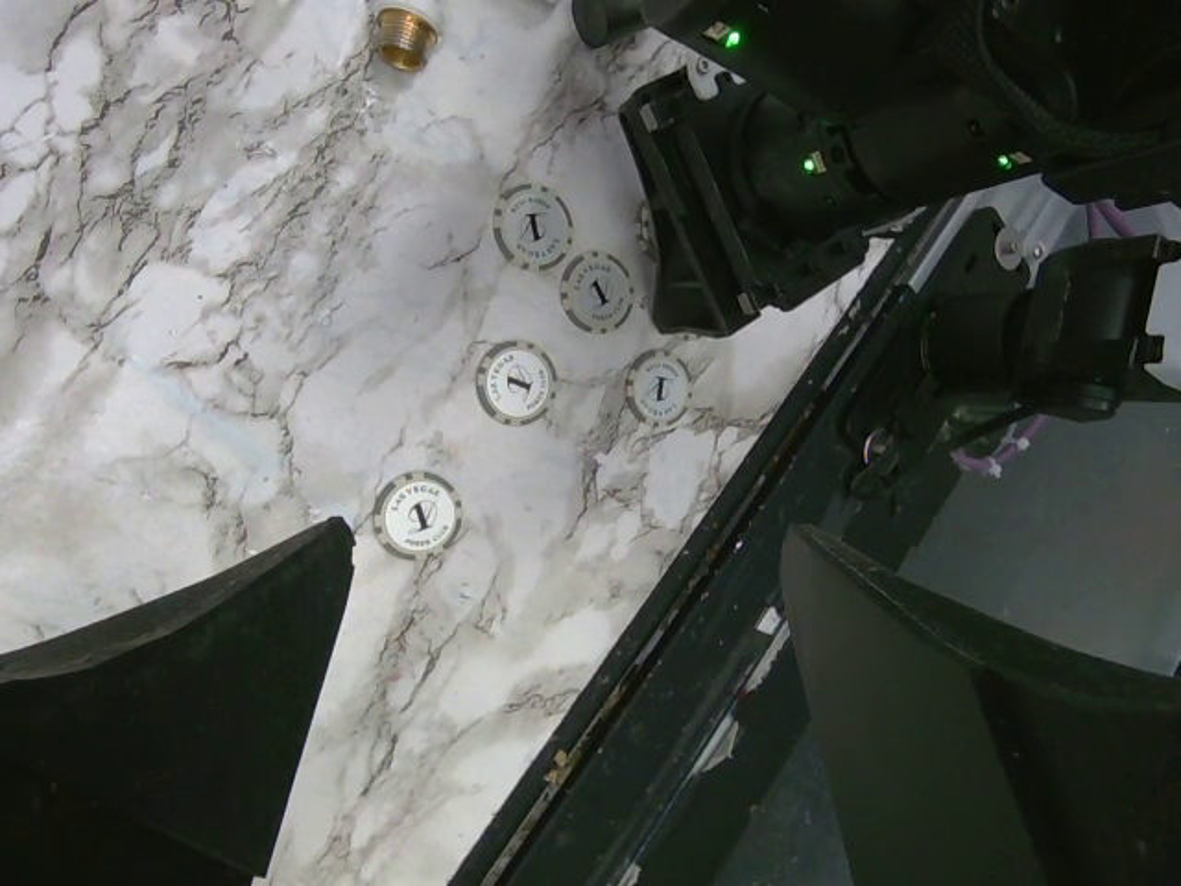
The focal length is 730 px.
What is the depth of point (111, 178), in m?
0.264
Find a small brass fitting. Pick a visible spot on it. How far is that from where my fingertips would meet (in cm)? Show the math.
Where the fingertips would meet: at (564, 543), depth ≈ 14.9 cm
Small brass fitting: at (408, 35), depth ≈ 28.7 cm
Ahead = object depth - fingertip depth = 28.7 - 14.9 = 13.8 cm
Right of the fingertips ≈ -6.9 cm
Down from the fingertips ≈ -18.5 cm
Straight-line distance = √(ahead² + right² + down²) = √(13.8² + (-6.9)² + (-18.5)²) = 24.1 cm
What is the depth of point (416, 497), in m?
0.327
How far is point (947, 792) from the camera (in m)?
0.082
